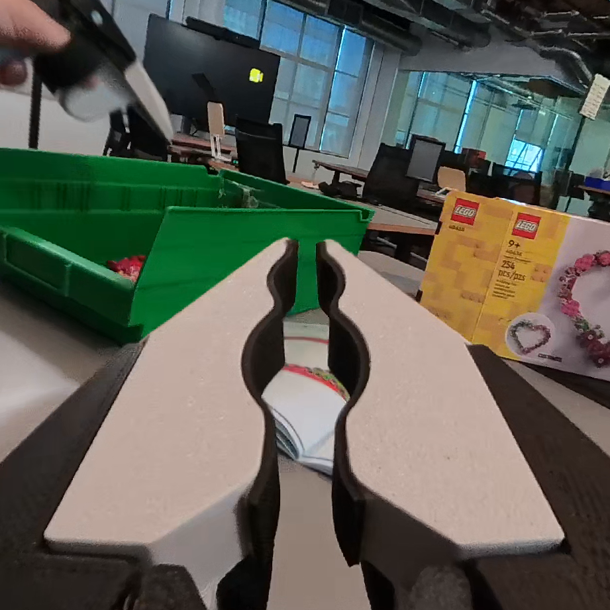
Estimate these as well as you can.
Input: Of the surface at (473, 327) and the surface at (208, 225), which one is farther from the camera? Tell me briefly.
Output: The surface at (473, 327), by depth.
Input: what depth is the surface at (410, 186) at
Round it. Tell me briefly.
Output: That's 173 inches.
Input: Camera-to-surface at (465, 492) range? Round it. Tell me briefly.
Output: Around 3 inches.
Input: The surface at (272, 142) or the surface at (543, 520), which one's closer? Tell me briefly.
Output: The surface at (543, 520), it seems.
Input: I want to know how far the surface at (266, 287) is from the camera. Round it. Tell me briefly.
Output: 4 inches, roughly.
